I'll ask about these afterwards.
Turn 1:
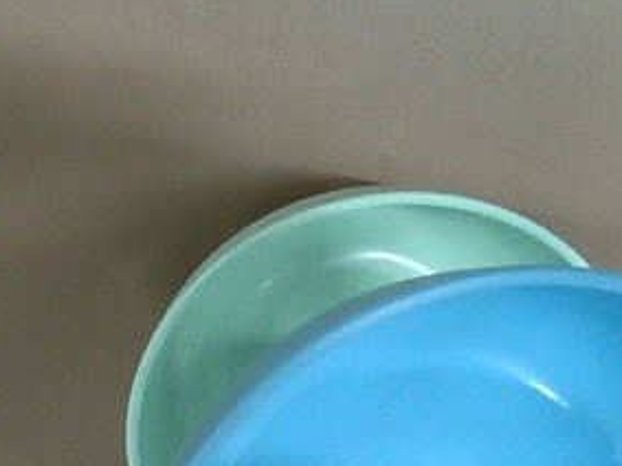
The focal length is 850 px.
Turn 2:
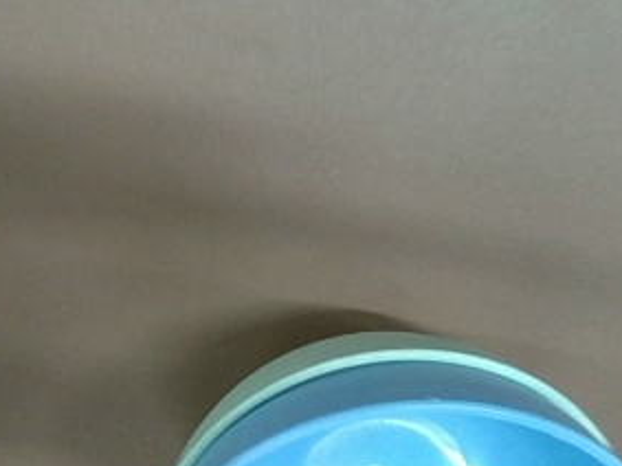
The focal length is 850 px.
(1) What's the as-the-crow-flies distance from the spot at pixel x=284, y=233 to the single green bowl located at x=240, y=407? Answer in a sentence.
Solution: Between the spot at pixel x=284, y=233 and the single green bowl located at x=240, y=407, the distance is 2.5 inches.
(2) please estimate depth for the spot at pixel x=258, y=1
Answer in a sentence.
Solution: By my estimate, the spot at pixel x=258, y=1 is 9.3 inches from the camera.
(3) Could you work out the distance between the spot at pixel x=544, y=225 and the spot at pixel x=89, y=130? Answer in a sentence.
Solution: As the crow flies, the spot at pixel x=544, y=225 to the spot at pixel x=89, y=130 is 5.3 inches.
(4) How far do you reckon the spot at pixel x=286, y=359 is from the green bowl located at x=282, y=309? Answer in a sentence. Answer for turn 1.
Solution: The vector from the spot at pixel x=286, y=359 to the green bowl located at x=282, y=309 has a length of 4.1 inches.
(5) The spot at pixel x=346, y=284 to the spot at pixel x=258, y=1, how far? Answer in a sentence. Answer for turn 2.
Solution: The 3D distance between the spot at pixel x=346, y=284 and the spot at pixel x=258, y=1 comes to 3.4 inches.
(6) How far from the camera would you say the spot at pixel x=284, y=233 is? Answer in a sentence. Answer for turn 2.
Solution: The distance between the camera and the spot at pixel x=284, y=233 comes out to 10.1 inches.
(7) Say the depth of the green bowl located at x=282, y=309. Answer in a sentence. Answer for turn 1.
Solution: Looking through the camera, the green bowl located at x=282, y=309 is about 9.7 inches away.
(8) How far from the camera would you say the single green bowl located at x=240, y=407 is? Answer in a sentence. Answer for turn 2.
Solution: The range from the camera to the single green bowl located at x=240, y=407 is 8.2 inches.
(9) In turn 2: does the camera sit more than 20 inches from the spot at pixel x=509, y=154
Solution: No
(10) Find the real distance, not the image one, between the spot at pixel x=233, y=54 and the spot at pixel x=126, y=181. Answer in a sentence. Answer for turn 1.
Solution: The distance separating the spot at pixel x=233, y=54 and the spot at pixel x=126, y=181 is roughly 1.9 inches.
